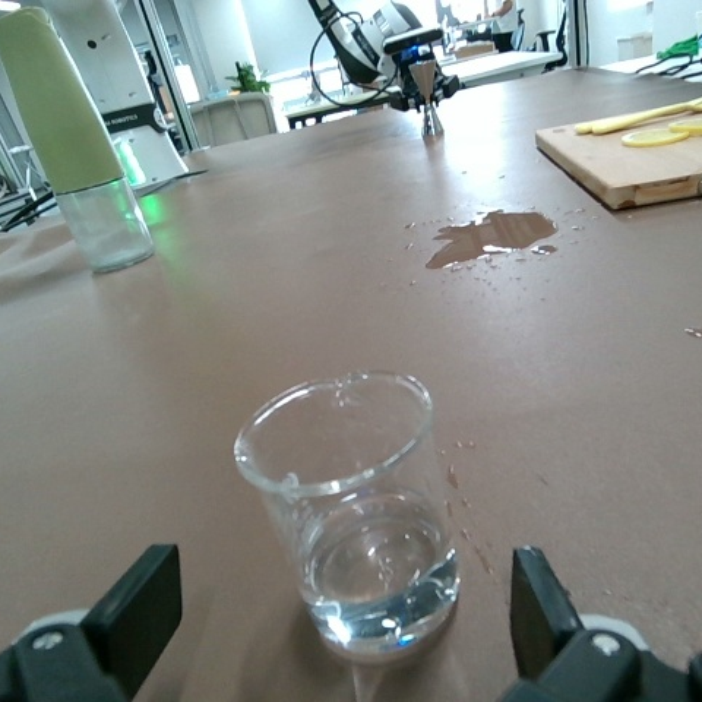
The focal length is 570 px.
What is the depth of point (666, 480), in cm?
17.6
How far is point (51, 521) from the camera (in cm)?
22.2
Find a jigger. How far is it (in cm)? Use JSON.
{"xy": [424, 72], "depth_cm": 95.7}
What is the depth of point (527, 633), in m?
0.13
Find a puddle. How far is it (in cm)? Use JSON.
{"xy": [499, 233], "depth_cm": 42.7}
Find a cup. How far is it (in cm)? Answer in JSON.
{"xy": [337, 454], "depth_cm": 15.7}
